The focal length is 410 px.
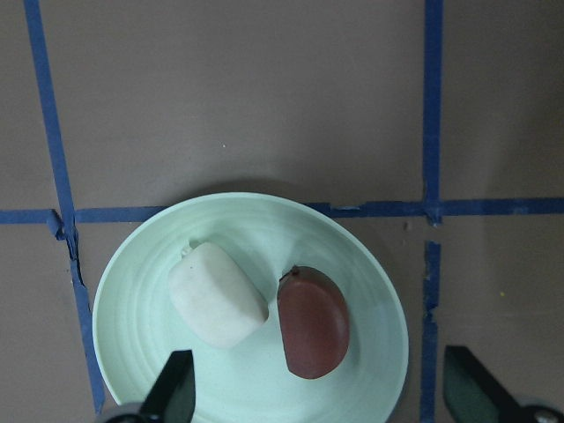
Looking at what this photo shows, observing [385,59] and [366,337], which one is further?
[366,337]

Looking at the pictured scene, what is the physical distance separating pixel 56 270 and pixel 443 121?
277 millimetres

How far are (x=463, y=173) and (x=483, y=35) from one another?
7.8 centimetres

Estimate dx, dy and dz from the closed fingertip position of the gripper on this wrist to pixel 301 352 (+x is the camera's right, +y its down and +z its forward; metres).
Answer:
(-0.002, 0.025, 0.080)

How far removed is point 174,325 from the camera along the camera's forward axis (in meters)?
0.284

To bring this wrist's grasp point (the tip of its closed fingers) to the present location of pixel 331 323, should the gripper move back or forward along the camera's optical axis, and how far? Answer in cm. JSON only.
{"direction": "forward", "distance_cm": 7.8}

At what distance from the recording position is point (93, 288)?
0.291 meters

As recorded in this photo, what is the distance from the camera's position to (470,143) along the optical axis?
244mm

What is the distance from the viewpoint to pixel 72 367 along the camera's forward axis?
0.307 meters

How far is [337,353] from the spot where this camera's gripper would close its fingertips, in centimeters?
8.7

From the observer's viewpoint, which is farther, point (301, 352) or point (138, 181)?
point (138, 181)

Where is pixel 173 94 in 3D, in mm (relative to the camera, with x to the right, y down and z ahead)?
(-69, -74, 254)

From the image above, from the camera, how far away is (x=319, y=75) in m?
0.243

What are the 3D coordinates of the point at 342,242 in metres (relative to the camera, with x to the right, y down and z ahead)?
(0.035, 0.018, 0.245)

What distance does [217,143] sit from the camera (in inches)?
10.17

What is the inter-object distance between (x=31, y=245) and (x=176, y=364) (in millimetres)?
211

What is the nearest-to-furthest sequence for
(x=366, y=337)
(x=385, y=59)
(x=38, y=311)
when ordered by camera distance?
(x=385, y=59), (x=366, y=337), (x=38, y=311)

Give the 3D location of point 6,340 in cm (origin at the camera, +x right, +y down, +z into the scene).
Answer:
(-20.9, 9.6, 30.6)

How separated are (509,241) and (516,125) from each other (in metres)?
0.071

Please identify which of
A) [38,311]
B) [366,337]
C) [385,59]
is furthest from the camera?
[38,311]

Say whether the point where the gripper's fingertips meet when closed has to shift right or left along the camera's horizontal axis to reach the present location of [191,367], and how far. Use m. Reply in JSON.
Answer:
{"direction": "left", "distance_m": 0.045}

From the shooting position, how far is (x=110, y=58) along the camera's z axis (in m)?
0.252

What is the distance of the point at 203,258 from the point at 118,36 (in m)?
0.145

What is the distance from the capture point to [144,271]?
270 mm

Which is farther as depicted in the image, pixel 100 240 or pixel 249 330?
pixel 100 240

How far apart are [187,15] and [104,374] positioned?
235mm

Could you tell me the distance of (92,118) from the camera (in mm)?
262
